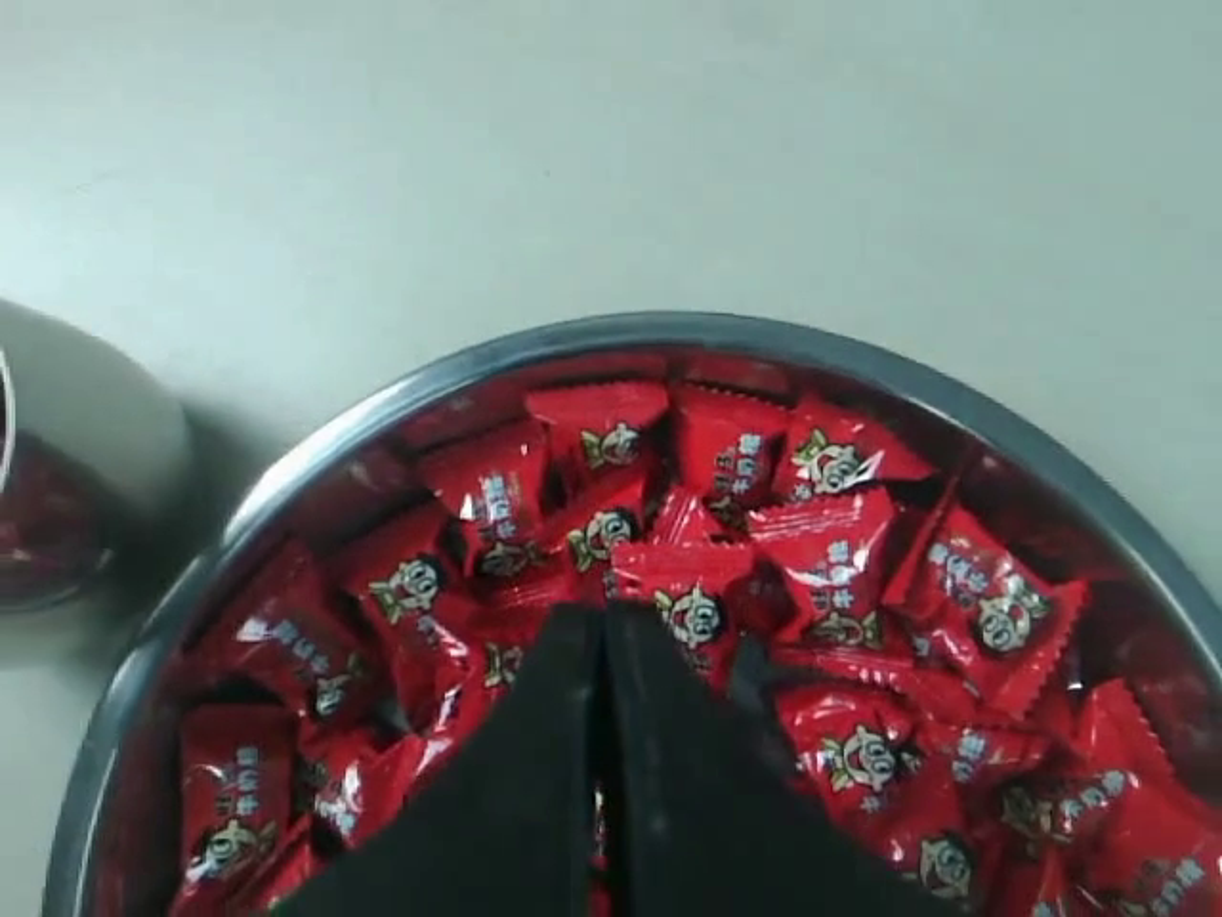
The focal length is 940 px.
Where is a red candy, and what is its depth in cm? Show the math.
Position in the image: (837, 449)
Endpoints: (785, 444), (910, 480)
Apparent size = sqrt((910 - 785)**2 + (480 - 444)**2) = 130 px
Real size ~ 2.6 cm
Distance = focal length * real size / apparent size = 940 * 2.6 / 130 = 18.8 cm
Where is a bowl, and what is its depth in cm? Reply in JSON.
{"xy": [1152, 625], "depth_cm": 17.9}
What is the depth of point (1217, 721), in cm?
17.2
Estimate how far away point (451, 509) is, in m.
0.203
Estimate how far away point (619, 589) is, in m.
0.198
